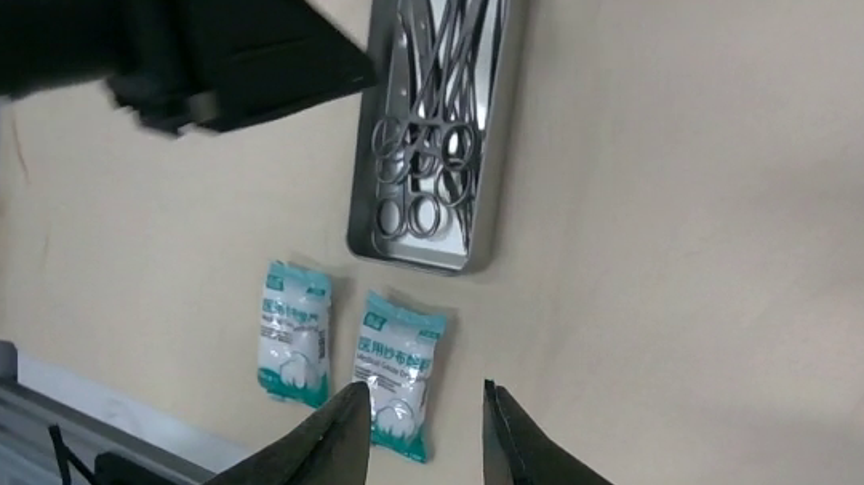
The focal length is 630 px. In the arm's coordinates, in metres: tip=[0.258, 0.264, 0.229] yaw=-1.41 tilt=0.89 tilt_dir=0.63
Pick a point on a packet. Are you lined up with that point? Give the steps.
Packet: pixel (399, 340)
Going straight down, the gripper lands at: (638, 319)
Offset right in the image ≈ -0.138 m
Offset up in the image ≈ -0.017 m
Image right, in the arm's axes = (cos(yaw), sin(yaw)) = (cos(-1.41), sin(-1.41)) = (0.160, -0.987)
Image up, in the arm's axes = (-sin(yaw), cos(yaw)) = (0.987, 0.160)
Move = offset right · image right + offset up · image up = -0.138 · (0.160, -0.987) + (-0.017) · (0.987, 0.160) = (-0.039, 0.133) m
Target = tip + move = (0.258, 0.264) + (-0.039, 0.133) = (0.219, 0.397) m
Length of the move = √((-0.039)² + 0.133²) = 0.139 m
Lined up (within 0.02 m)? 0.139 ≥ 0.02, so no
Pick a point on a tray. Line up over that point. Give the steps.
Tray: pixel (492, 69)
Going straight down, the gripper lands at: (638, 319)
Offset right in the image ≈ -0.085 m
Offset up in the image ≈ 0.140 m
Image right, in the arm's axes = (cos(yaw), sin(yaw)) = (cos(-1.41), sin(-1.41)) = (0.160, -0.987)
Image up, in the arm's axes = (-sin(yaw), cos(yaw)) = (0.987, 0.160)
Move = offset right · image right + offset up · image up = -0.085 · (0.160, -0.987) + 0.140 · (0.987, 0.160) = (0.125, 0.106) m
Target = tip + move = (0.258, 0.264) + (0.125, 0.106) = (0.383, 0.370) m
Length of the move = √(0.125² + 0.106²) = 0.164 m
Lined up to begin with (within 0.02 m)? 0.164 ≥ 0.02, so no
